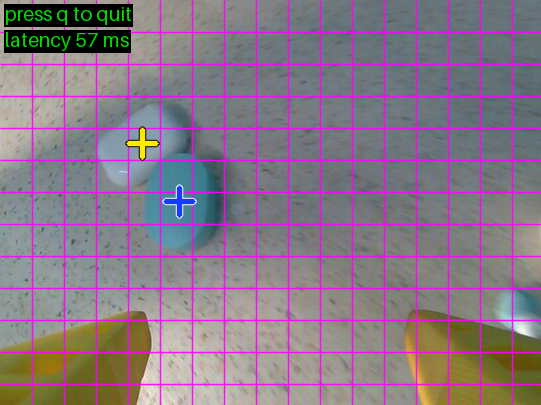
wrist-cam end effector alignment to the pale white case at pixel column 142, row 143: Left by 9 cm / up by 1 cm
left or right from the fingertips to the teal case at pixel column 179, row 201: Left
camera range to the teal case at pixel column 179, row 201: 19 cm
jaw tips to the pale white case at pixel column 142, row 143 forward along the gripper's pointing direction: 14 cm
